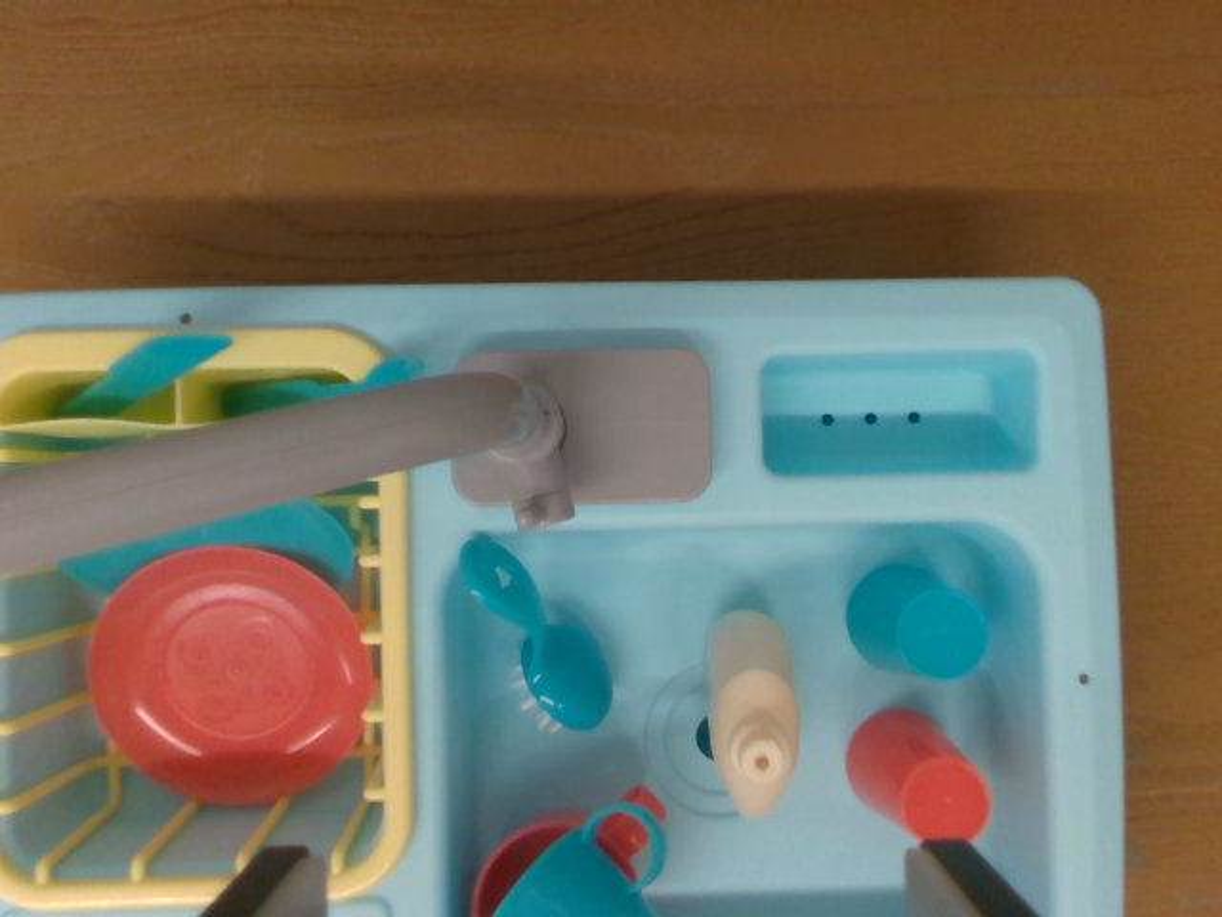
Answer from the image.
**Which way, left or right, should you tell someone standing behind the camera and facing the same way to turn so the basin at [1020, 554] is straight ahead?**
right

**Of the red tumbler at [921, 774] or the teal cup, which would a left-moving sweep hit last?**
the teal cup

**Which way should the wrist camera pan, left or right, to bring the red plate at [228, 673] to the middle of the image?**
left

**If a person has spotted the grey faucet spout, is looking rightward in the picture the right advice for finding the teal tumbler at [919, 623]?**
yes

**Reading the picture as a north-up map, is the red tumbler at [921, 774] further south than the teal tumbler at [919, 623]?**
yes

